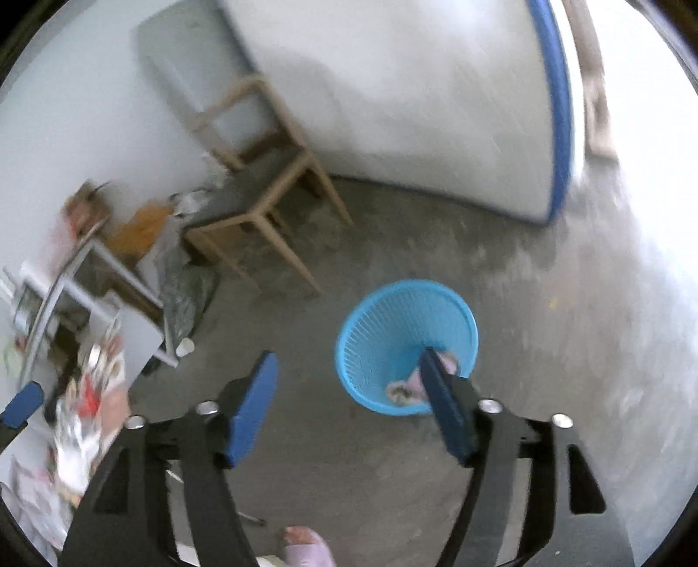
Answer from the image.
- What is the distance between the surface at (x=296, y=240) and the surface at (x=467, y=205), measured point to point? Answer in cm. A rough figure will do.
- ~75 cm
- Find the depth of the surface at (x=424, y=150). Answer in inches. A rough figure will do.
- ~33 in
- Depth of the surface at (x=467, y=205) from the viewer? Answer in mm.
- ~872 mm
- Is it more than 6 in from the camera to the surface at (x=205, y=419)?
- nope
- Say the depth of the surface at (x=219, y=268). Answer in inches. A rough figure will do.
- ~56 in
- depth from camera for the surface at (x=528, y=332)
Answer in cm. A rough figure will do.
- ~52 cm
